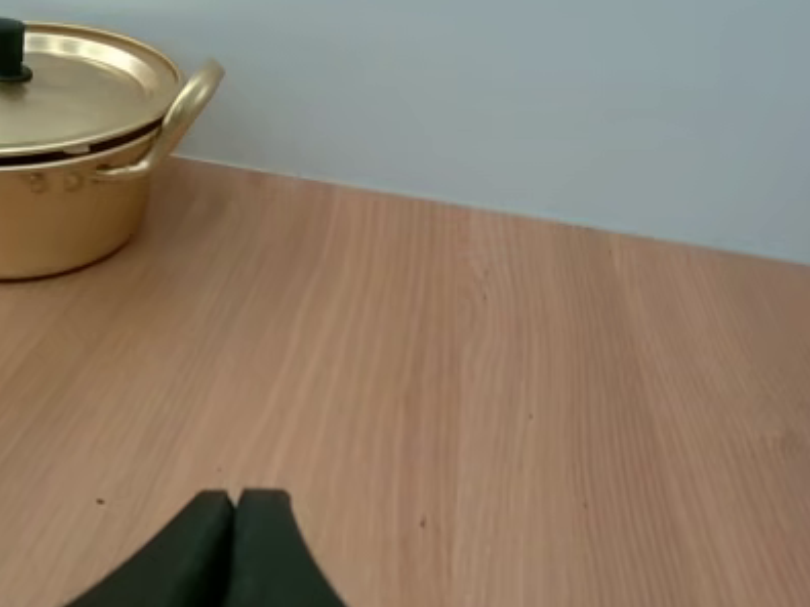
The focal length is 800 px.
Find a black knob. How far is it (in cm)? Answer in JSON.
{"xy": [1, 37], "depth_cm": 35.8}
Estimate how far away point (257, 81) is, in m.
0.463
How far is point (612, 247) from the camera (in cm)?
46.2
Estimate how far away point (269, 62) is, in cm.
45.5
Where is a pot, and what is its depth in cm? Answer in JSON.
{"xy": [5, 140], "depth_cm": 32.5}
